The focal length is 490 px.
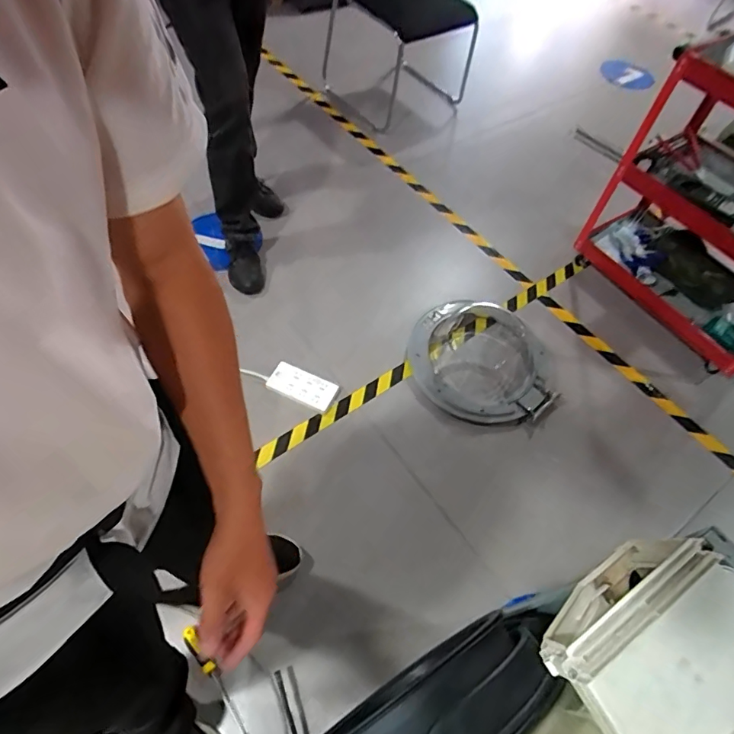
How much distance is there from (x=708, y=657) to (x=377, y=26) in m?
2.094

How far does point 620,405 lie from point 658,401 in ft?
0.415

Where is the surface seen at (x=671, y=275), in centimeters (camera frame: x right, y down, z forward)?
(95.6, -28.6, 152.4)

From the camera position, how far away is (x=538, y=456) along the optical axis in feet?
4.290

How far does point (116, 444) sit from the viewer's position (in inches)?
11.42

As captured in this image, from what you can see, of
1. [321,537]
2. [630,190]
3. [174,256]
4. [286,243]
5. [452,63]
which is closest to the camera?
[174,256]

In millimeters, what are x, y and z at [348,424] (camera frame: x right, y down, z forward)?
(-52, 161, 1373)

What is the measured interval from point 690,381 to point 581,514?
0.586 metres

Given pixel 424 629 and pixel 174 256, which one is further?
pixel 424 629

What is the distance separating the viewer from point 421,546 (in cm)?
120.2

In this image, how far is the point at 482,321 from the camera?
1.543 metres

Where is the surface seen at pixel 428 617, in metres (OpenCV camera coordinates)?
(0.142, 0.573, 1.114)

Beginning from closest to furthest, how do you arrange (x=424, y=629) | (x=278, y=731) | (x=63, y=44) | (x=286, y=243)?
(x=63, y=44), (x=278, y=731), (x=424, y=629), (x=286, y=243)

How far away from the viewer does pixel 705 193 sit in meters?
1.371

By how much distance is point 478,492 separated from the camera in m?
1.262

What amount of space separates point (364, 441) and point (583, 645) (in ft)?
3.214

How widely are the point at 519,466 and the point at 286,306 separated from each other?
0.860 m

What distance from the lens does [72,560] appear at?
1.159 ft

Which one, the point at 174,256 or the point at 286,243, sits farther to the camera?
the point at 286,243

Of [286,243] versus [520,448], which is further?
[286,243]

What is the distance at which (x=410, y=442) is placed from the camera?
4.403ft

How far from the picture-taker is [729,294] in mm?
1437

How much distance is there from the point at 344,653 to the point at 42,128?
1148 millimetres
